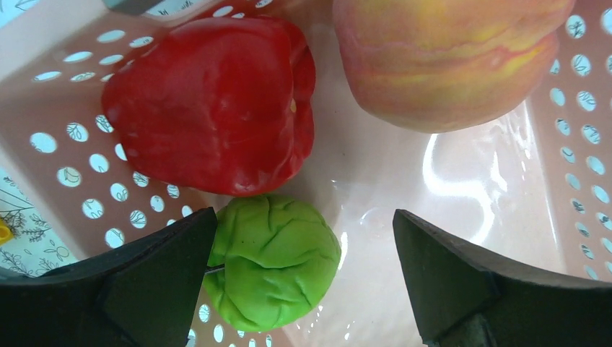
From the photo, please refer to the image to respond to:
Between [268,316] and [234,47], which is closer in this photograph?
[234,47]

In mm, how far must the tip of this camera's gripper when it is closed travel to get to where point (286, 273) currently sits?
28

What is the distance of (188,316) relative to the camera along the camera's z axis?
0.116 meters

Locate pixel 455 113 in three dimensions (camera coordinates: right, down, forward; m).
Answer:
(0.049, -0.021, 0.101)

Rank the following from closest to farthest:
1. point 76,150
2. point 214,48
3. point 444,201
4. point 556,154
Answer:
point 214,48
point 76,150
point 556,154
point 444,201

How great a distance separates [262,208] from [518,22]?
0.373ft

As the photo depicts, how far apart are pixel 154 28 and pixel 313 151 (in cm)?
9.9

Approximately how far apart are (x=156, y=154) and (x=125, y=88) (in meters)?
0.027

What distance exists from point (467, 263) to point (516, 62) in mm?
61

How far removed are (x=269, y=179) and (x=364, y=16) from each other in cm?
6.6

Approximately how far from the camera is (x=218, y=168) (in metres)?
0.118

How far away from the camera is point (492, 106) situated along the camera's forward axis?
10.1 cm

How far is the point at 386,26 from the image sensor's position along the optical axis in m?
0.089

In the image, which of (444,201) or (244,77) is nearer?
(244,77)

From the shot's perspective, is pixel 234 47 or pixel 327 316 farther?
pixel 327 316

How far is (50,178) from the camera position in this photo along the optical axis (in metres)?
0.112

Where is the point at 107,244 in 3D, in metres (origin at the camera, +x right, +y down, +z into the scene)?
(-0.081, 0.027, 0.124)

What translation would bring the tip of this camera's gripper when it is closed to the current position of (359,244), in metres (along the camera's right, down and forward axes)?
(0.035, 0.024, 0.048)

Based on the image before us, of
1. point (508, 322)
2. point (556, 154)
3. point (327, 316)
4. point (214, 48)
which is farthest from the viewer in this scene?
point (327, 316)

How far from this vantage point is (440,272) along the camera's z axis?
9.7cm

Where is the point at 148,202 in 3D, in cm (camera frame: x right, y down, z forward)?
(-7.7, 1.2, 15.0)

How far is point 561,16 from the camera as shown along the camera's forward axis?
85 mm

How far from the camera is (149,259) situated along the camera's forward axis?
88 millimetres

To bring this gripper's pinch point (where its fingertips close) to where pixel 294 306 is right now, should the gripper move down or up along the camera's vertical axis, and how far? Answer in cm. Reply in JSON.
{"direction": "down", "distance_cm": 3.8}

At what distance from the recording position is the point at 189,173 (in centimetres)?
12.4

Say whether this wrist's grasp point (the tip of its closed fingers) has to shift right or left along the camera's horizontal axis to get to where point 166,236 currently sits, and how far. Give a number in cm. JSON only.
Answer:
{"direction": "left", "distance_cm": 4.6}

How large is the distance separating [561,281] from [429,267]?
44 millimetres
